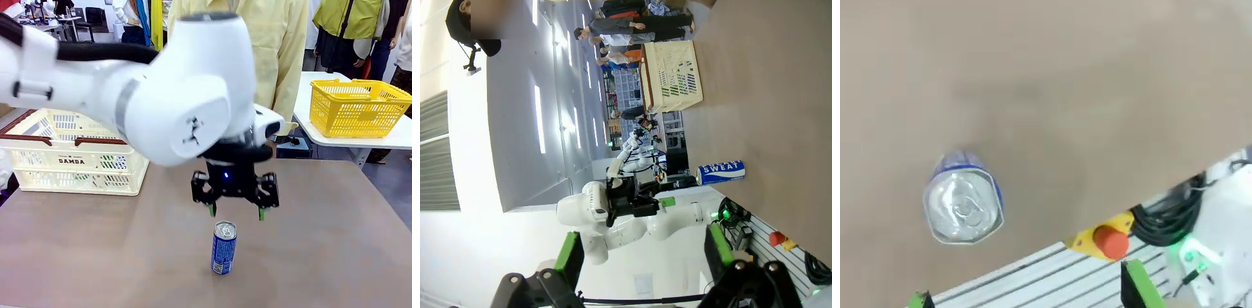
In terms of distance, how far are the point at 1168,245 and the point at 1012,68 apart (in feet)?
1.207

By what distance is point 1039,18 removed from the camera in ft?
1.108

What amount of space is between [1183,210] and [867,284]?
1.465 feet

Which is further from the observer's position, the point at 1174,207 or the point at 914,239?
the point at 1174,207

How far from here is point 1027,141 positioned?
346 mm

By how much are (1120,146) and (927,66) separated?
0.736ft

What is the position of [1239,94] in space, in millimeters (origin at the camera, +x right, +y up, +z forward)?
(291, 93, 455)

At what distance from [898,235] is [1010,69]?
19.8 cm

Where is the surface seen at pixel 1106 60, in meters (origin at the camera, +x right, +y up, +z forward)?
(0.069, 0.104, 0.370)

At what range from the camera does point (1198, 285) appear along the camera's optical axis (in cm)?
51.6

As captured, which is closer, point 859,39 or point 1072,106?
point 859,39

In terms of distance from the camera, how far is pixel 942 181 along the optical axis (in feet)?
0.712

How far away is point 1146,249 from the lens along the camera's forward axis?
1.746 ft

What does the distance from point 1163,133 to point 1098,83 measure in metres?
0.107

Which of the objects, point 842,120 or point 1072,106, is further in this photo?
point 1072,106

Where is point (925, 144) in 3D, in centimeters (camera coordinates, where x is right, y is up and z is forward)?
(-11.2, 1.0, 31.0)

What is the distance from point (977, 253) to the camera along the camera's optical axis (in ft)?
1.115

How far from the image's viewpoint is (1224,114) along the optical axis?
0.447 m

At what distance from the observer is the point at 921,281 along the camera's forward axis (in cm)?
32.0

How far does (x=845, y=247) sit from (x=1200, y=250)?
49.1cm

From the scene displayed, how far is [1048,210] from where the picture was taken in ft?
1.193

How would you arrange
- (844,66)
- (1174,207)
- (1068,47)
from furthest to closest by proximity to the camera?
(1174,207) → (1068,47) → (844,66)

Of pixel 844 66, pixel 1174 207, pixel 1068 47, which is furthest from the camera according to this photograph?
pixel 1174 207
